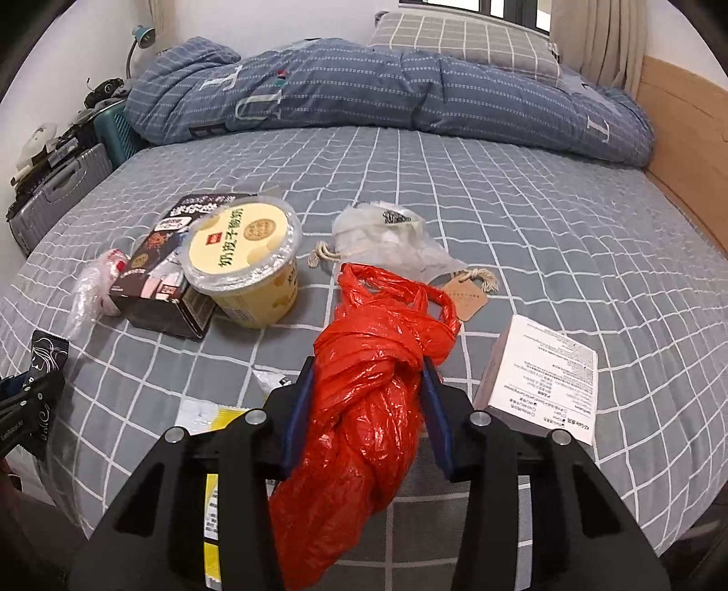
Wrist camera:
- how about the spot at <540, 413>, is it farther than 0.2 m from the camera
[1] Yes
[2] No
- [2] No
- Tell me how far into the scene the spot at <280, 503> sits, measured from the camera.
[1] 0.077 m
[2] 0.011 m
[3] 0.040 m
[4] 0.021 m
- [1] 0.077 m
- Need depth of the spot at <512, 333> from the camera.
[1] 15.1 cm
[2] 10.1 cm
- [1] 15.1 cm
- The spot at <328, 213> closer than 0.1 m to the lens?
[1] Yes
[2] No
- [2] No
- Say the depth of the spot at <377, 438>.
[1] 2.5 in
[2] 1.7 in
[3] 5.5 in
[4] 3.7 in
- [4] 3.7 in
